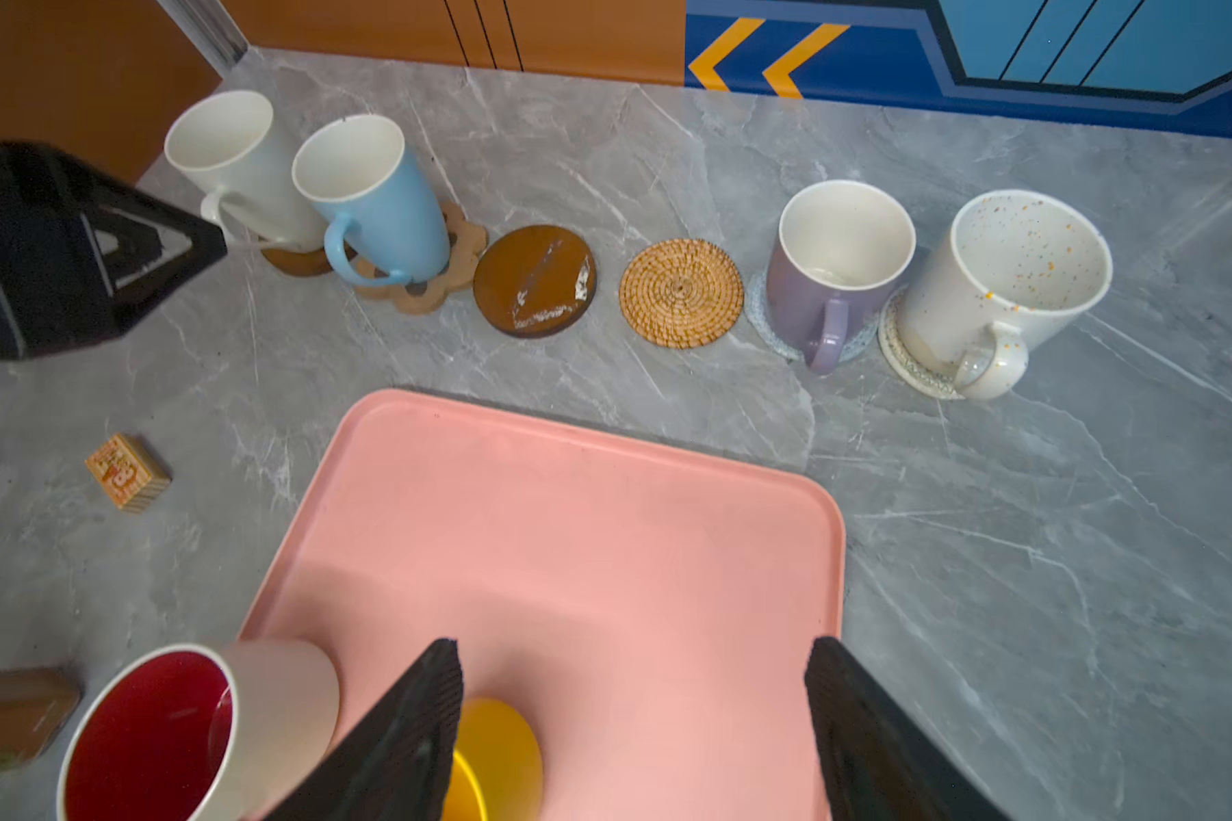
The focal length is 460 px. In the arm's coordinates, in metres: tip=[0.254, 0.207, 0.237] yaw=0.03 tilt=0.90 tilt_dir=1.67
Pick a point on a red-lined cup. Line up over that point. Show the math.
Red-lined cup: pixel (156, 733)
Going straight down, the gripper lands at: (667, 636)
Gap right in the picture ≈ -0.284 m
Gap up in the picture ≈ -0.043 m
Picture right, in the arm's axes = (cos(yaw), sin(yaw)) = (cos(0.03), sin(0.03)) = (1.000, 0.030)
Picture up, in the arm's axes = (-sin(yaw), cos(yaw)) = (-0.030, 1.000)
Move = gap right × picture right + gap up × picture up = -0.284 × (1.000, 0.030) + (-0.043) × (-0.030, 1.000) = (-0.283, -0.052) m
New position = tip + move = (0.254, 0.207) + (-0.283, -0.052) = (-0.029, 0.155) m
Distance to move = √((-0.283)² + (-0.052)²) = 0.288 m
Lined up already (within 0.02 m)? 0.288 ≥ 0.02, so no
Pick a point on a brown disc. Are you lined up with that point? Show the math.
Brown disc: pixel (534, 281)
Going straight down, the gripper lands at: (667, 636)
Gap right in the picture ≈ -0.108 m
Gap up in the picture ≈ 0.263 m
Picture right, in the arm's axes = (cos(yaw), sin(yaw)) = (cos(0.03), sin(0.03)) = (1.000, 0.030)
Picture up, in the arm's axes = (-sin(yaw), cos(yaw)) = (-0.030, 1.000)
Move = gap right × picture right + gap up × picture up = -0.108 × (1.000, 0.030) + 0.263 × (-0.030, 1.000) = (-0.116, 0.260) m
New position = tip + move = (0.254, 0.207) + (-0.116, 0.260) = (0.138, 0.467) m
Distance to move = √((-0.116)² + 0.260²) = 0.285 m
Lined up (within 0.02 m)? 0.285 ≥ 0.02, so no
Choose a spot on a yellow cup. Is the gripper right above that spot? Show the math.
Yellow cup: pixel (498, 746)
Going straight down, the gripper lands at: (667, 636)
Gap right in the picture ≈ -0.084 m
Gap up in the picture ≈ -0.045 m
Picture right, in the arm's axes = (cos(yaw), sin(yaw)) = (cos(0.03), sin(0.03)) = (1.000, 0.030)
Picture up, in the arm's axes = (-sin(yaw), cos(yaw)) = (-0.030, 1.000)
Move = gap right × picture right + gap up × picture up = -0.084 × (1.000, 0.030) + (-0.045) × (-0.030, 1.000) = (-0.083, -0.048) m
New position = tip + move = (0.254, 0.207) + (-0.083, -0.048) = (0.171, 0.159) m
Distance to move = √((-0.083)² + (-0.048)²) = 0.096 m
Lined up (within 0.02 m)? 0.096 ≥ 0.02, so no
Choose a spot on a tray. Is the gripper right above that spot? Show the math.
Tray: pixel (569, 532)
Going straight down, the gripper lands at: (667, 636)
Gap right in the picture ≈ -0.068 m
Gap up in the picture ≈ 0.063 m
Picture right, in the arm's axes = (cos(yaw), sin(yaw)) = (cos(0.03), sin(0.03)) = (1.000, 0.030)
Picture up, in the arm's axes = (-sin(yaw), cos(yaw)) = (-0.030, 1.000)
Move = gap right × picture right + gap up × picture up = -0.068 × (1.000, 0.030) + 0.063 × (-0.030, 1.000) = (-0.070, 0.061) m
New position = tip + move = (0.254, 0.207) + (-0.070, 0.061) = (0.184, 0.268) m
Distance to move = √((-0.070)² + 0.061²) = 0.093 m
Lined up (within 0.02 m)? 0.093 ≥ 0.02, so no
